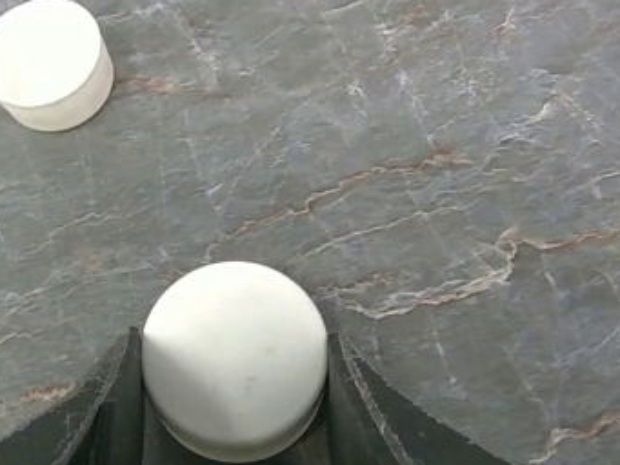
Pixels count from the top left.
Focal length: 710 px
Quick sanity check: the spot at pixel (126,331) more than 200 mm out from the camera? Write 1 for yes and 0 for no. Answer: 0
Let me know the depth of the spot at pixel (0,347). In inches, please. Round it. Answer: 6 in
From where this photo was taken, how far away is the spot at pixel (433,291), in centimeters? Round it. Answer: 16 cm
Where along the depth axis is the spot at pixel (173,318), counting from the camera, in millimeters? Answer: 144 mm
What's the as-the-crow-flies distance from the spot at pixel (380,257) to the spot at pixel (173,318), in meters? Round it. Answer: 0.05 m
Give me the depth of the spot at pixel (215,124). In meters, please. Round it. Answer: 0.18 m
